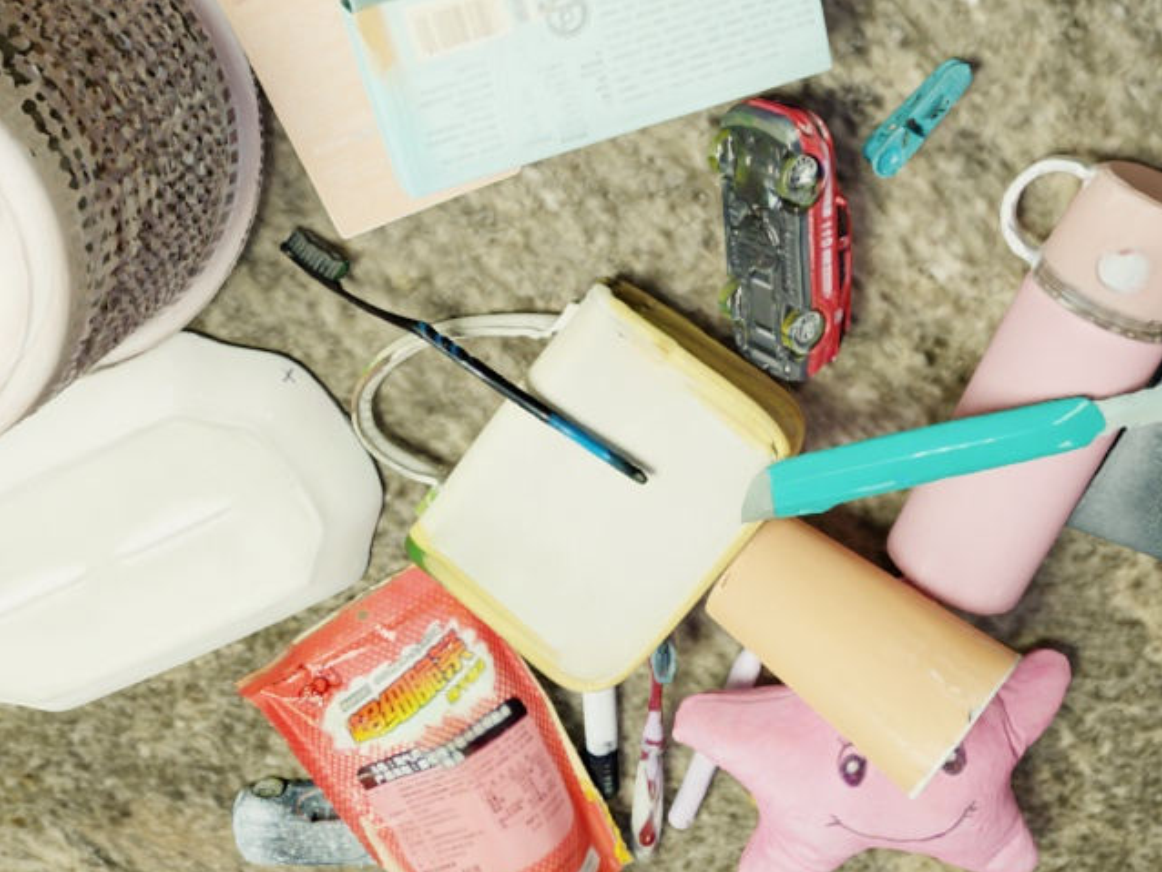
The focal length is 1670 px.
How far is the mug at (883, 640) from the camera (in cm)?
73.6
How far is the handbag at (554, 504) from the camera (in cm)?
74.5
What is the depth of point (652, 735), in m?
0.828
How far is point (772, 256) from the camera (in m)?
0.665
